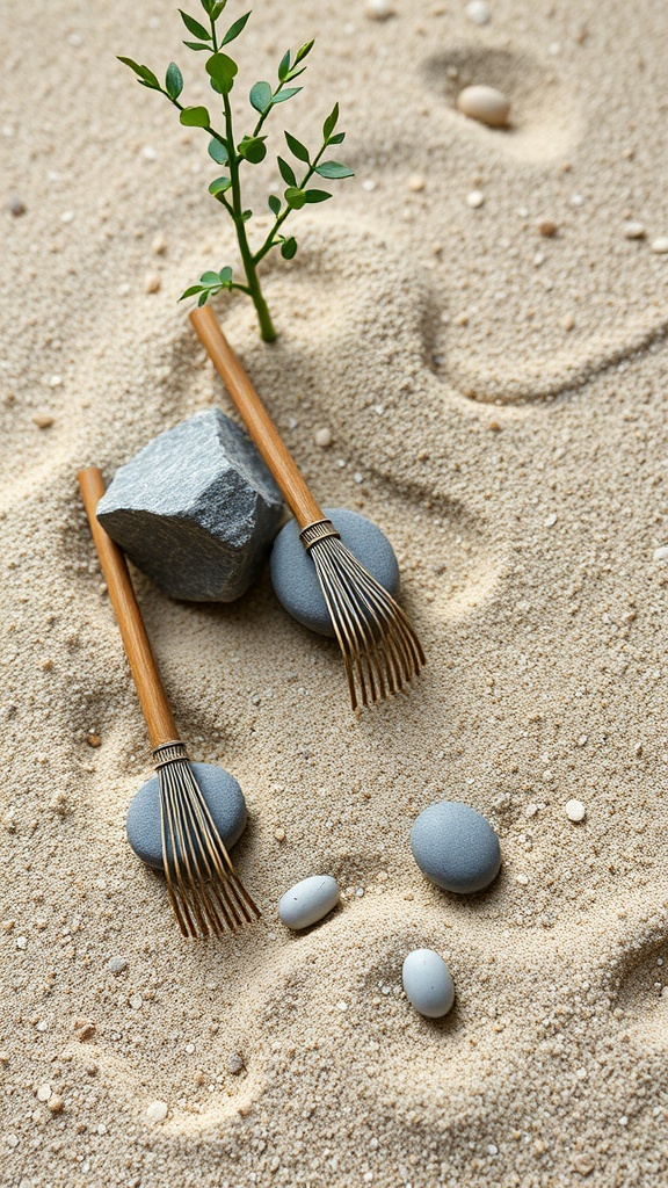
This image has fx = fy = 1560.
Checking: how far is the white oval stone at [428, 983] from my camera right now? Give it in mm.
Approx. 389 millimetres.
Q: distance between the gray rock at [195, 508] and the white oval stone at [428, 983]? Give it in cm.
Approx. 13.6 centimetres.
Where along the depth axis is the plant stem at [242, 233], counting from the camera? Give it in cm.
Approx. 42.4 centimetres.
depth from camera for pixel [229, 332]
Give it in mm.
Approx. 461 millimetres.
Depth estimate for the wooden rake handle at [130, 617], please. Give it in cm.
Approx. 42.9 centimetres.
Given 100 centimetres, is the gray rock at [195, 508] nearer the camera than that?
Yes.
